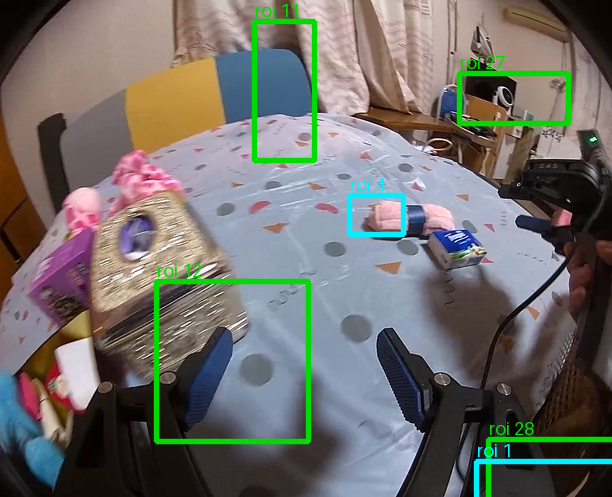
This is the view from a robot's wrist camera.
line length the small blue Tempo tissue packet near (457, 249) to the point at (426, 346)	0.137 meters.
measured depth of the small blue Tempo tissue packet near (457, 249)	0.249 meters.
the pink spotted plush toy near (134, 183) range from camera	0.203 meters.
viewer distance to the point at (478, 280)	0.242 meters.
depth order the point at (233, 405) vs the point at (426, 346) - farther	The point at (426, 346).
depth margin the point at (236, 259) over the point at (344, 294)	0.042 meters.
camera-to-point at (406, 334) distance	0.204 meters.
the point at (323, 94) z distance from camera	0.800 meters.
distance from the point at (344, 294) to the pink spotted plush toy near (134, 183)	0.267 meters.
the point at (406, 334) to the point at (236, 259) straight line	0.213 meters.
